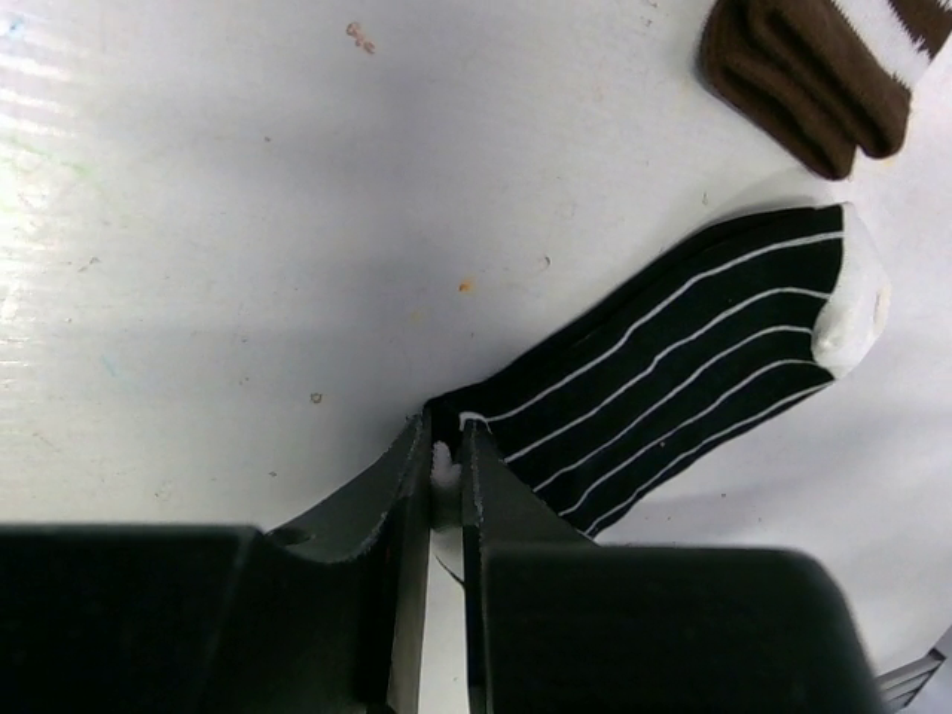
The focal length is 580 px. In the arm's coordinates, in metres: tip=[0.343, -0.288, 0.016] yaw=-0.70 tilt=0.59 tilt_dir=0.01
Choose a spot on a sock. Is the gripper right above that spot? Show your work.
Sock: at (768, 304)
Spot straight below the gripper: (449, 428)
Gap right in the picture: about 0.093 m
Gap up in the picture: about 0.023 m
Picture right, in the arm's axes = (cos(yaw), sin(yaw)) = (cos(-0.70), sin(-0.70)) = (0.765, -0.644)
Picture up, in the arm's axes = (-sin(yaw), cos(yaw)) = (0.644, 0.765)
Move = gap right * picture right + gap up * picture up = 0.093 * (0.765, -0.644) + 0.023 * (0.644, 0.765) = (0.086, -0.042) m
Goal = tip + move = (0.343, -0.288) + (0.086, -0.042) = (0.429, -0.330) m
Distance to move = sqrt(0.086^2 + (-0.042)^2) = 0.096 m
Lined up (within 0.02 m)? 0.096 >= 0.02, so no
